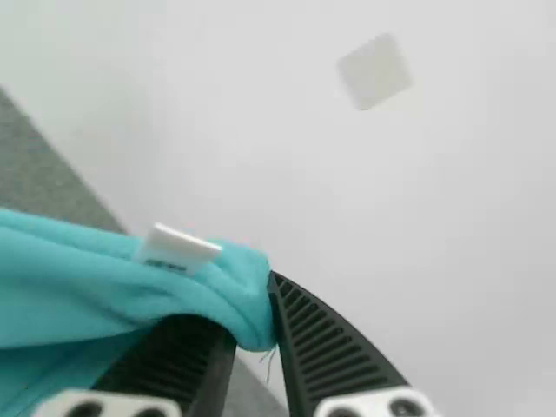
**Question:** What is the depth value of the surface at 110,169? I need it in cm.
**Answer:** 49.8

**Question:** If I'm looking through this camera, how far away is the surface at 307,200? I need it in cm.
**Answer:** 48.4

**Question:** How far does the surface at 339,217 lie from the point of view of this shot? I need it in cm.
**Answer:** 48.8

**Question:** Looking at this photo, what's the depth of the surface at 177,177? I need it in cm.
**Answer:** 49.7

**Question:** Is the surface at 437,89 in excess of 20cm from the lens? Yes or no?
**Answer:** Yes.

